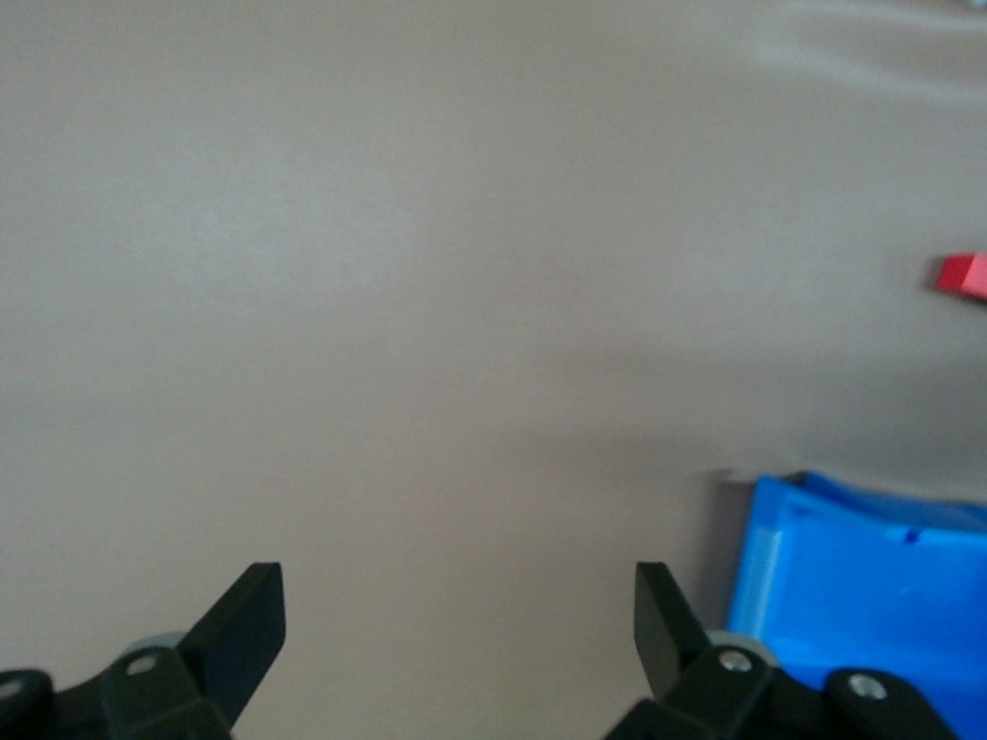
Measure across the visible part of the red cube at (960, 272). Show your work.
True size ~ 4.3 cm
Opposite edges: (960, 253), (960, 295)
Apparent size = 295 - 253 = 42 px
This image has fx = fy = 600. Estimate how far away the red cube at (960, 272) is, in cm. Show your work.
Depth = focal length * true size / apparent size = 600 * 4.3 / 42 = 61.4 cm
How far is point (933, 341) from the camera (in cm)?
61.9
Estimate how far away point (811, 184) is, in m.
0.589
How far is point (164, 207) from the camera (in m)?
0.568
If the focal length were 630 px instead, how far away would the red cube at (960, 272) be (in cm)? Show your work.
Depth = focal length * true size / apparent size = 630 * 4.3 / 42 = 64.5 cm
